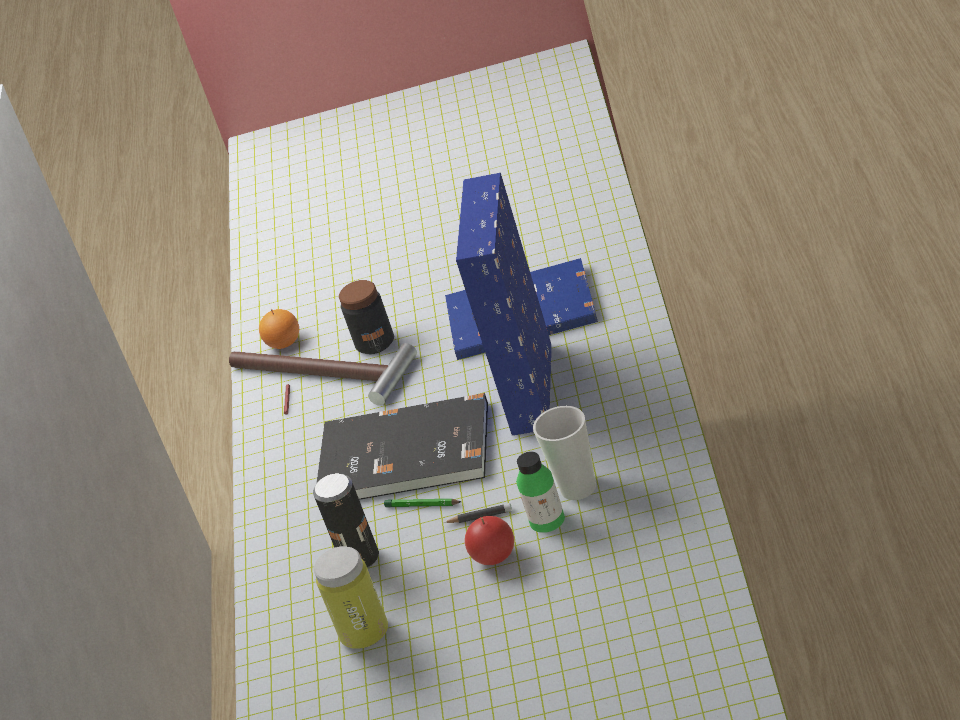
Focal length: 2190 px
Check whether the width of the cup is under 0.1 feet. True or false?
False.
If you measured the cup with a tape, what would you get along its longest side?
Approx. 0.4 feet.
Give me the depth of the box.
Approx. 9.5 feet.
